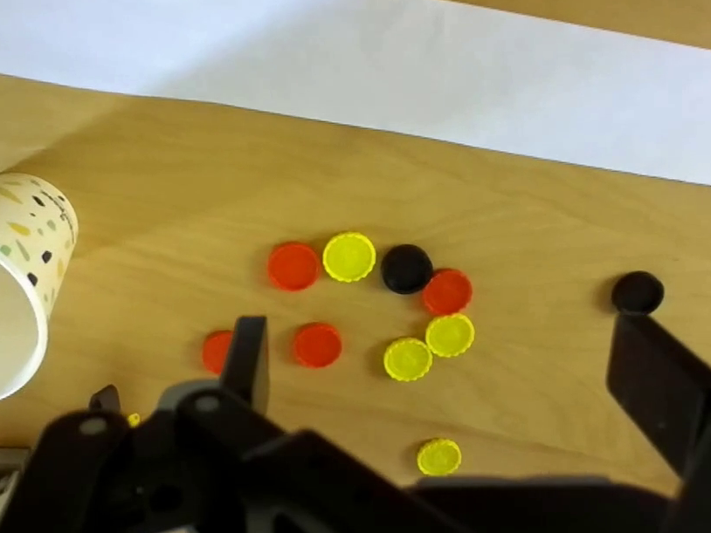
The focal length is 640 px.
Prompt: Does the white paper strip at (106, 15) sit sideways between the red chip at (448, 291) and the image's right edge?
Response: No.

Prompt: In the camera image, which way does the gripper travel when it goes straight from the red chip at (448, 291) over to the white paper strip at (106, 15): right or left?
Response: Left.

